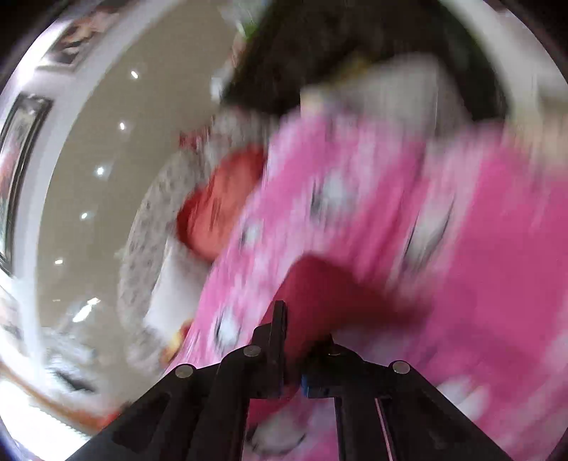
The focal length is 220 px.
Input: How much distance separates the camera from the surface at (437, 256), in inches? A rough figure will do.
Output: 4in.
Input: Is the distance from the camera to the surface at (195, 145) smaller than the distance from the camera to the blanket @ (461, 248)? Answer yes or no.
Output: No.
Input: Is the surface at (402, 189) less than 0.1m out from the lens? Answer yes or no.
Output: No.
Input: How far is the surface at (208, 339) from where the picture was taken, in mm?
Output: 274mm.
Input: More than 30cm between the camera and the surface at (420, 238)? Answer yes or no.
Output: No.
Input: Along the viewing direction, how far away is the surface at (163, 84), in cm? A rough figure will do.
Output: 81cm.
